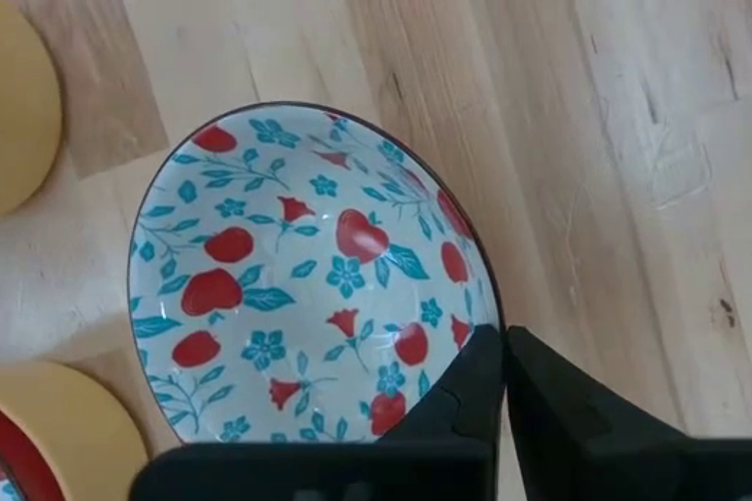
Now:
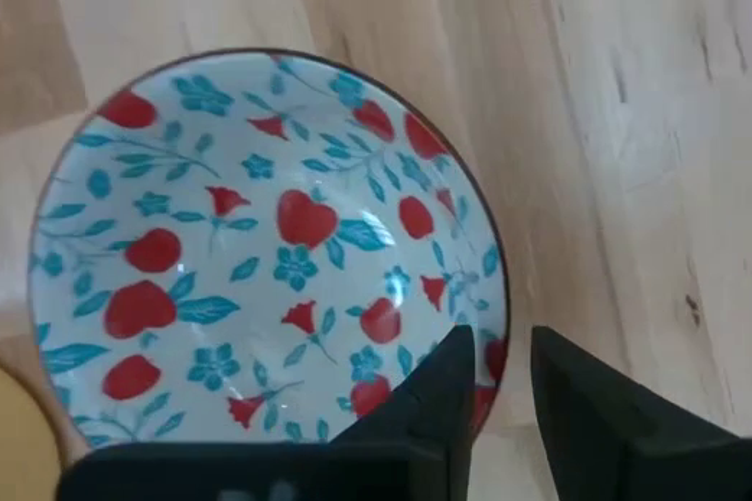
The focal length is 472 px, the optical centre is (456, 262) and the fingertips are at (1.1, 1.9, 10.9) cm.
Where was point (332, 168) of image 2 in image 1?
[388, 199]
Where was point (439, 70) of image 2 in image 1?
[483, 100]
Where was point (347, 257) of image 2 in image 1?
[391, 278]
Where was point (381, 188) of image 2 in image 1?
[429, 227]
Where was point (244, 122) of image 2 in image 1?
[311, 152]
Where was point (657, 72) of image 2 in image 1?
[685, 94]
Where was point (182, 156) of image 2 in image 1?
[258, 173]
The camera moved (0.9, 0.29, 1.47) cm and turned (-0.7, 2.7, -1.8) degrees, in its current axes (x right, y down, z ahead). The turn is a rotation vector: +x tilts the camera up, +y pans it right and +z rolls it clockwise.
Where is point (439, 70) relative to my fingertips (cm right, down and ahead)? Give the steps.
In image 1: (483, 100)
Lens distortion: small
Without the rotation = (483, 100) rotated by (0.7, -2.7, 1.8) degrees = (466, 94)
Shift in x = 466 - 439 = 27 px
Pixels from centre = 466 - 456 = 10 px
Depth = (focal length * move right - pixels from centre * move ahead) / shift = (472 * 0.9 - 10 * 1.47) / 27 = (424.8 - 14.7) / 27 = 410.1 / 27 = 15.2 cm
Right of the camera = (x - centre x) * depth / focal length = (439 - 456) * 15.2 / 472 = -0.5 cm
Down from the camera = (y - centre y) * depth / focal length = (70 - 262) * 15.2 / 472 = -6.2 cm
From the fingertips = (right, down, depth) - fingertips = (-0.5, -6.2, 15.2) - (1.1, 1.9, 10.9) = (-1.6, -8.1, 4.3) cm
Between the fingers? no
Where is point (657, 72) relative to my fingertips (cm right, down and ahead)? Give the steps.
In image 1: (685, 94)
Lens distortion: small
Without the rotation = (685, 94) rotated by (0.7, -2.7, 1.8) degrees = (664, 98)
Shift in y = 98 - 72 = 26 px
Pixels from centre = 98 - 262 = -164 px
Depth = (focal length * move down - pixels from centre * move ahead) / shift = (472 * 0.29 - (-164) * 1.47) / 26 = (136.88 - (-241.08)) / 26 = 377.96 / 26 = 14.5 cm
Right of the camera = (x - centre x) * depth / focal length = (657 - 456) * 14.5 / 472 = 6.2 cm
Down from the camera = (y - centre y) * depth / focal length = (72 - 262) * 14.5 / 472 = -5.8 cm
From the fingertips = (right, down, depth) - fingertips = (6.2, -5.8, 14.5) - (1.1, 1.9, 10.9) = (5.1, -7.7, 3.6) cm
Between the fingers? no
